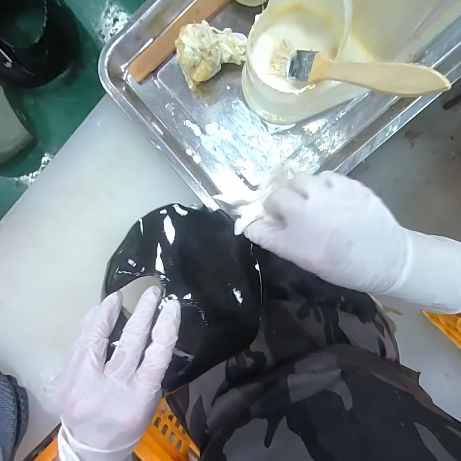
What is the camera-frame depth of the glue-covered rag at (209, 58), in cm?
26.1
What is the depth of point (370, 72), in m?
0.183
